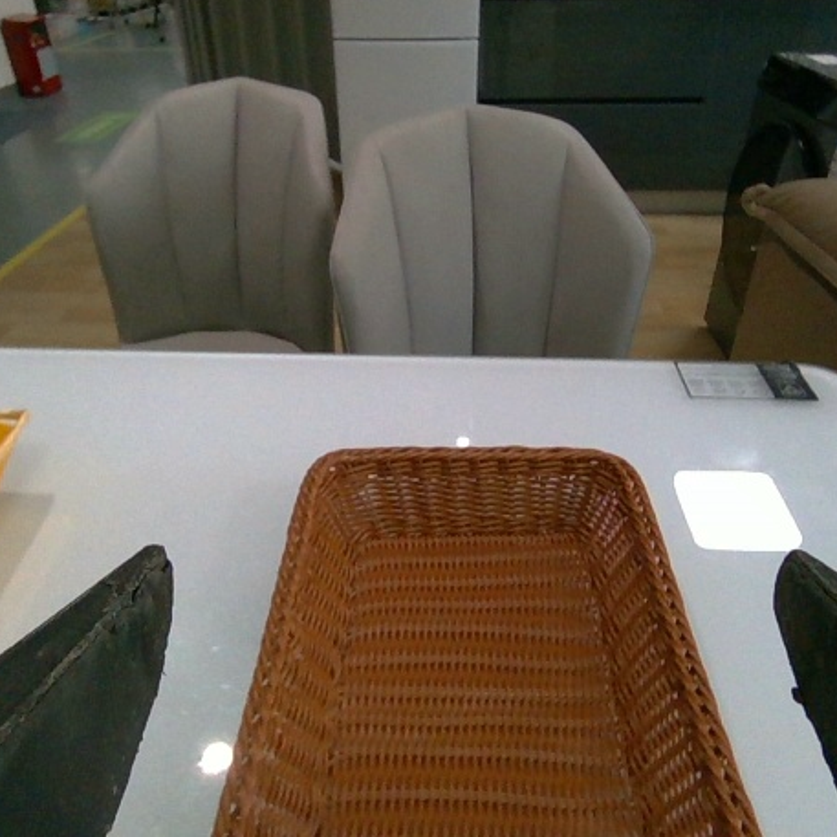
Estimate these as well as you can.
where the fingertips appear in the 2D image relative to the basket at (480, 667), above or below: above
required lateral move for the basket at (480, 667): right
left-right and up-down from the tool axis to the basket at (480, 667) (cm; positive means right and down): 3.3, 30.3
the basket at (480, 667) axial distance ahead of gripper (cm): 23.8
